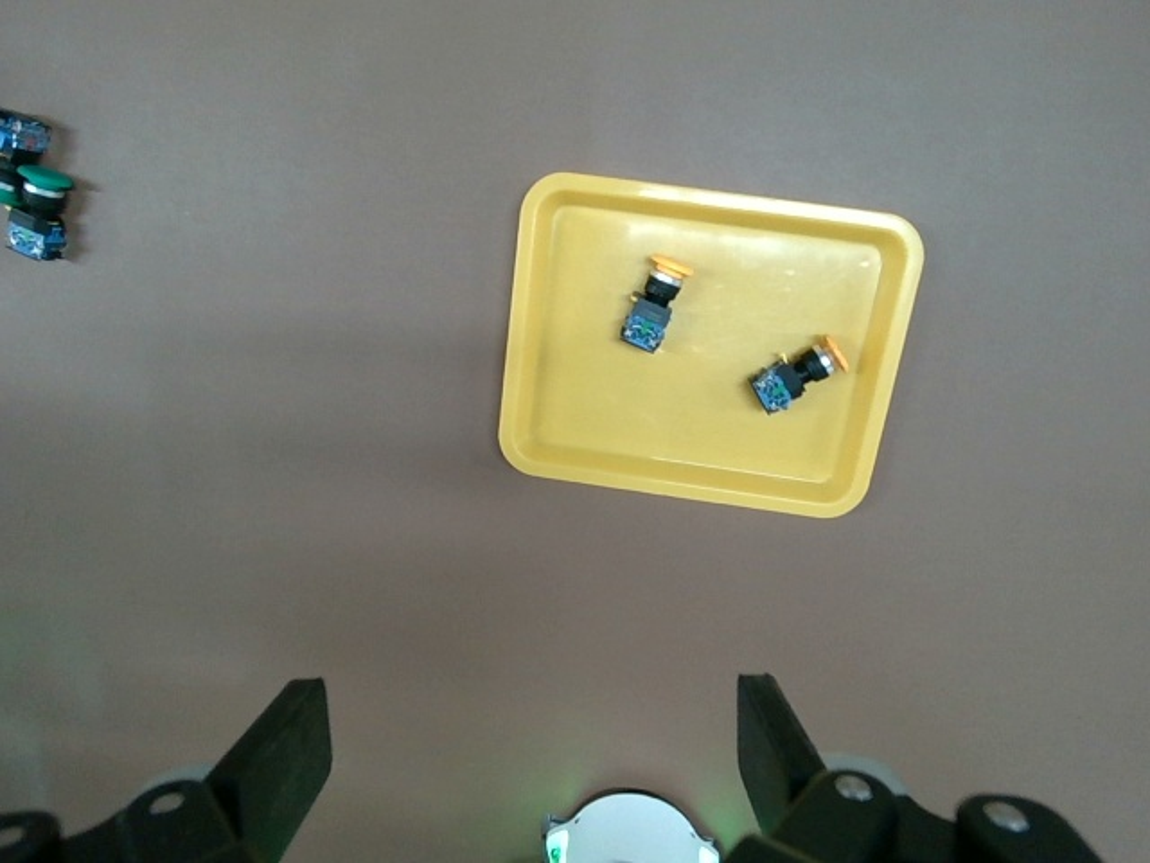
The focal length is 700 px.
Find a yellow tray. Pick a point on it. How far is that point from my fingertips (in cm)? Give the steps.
Where the fingertips would meet: at (533, 687), depth ≈ 16.4 cm
Yellow tray: at (601, 412), depth ≈ 65.1 cm
Forward = object depth - fingertip depth = 65.1 - 16.4 = 48.7 cm
Right of the fingertips ≈ 3.1 cm
Down from the fingertips ≈ -8.0 cm
Distance = sqrt(forward^2 + right^2 + down^2) = sqrt(48.7^2 + 3.1^2 + (-8.0)^2) = 49.4 cm
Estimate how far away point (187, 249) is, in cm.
64.8
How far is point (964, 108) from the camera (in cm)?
55.4
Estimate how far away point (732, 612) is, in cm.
68.7
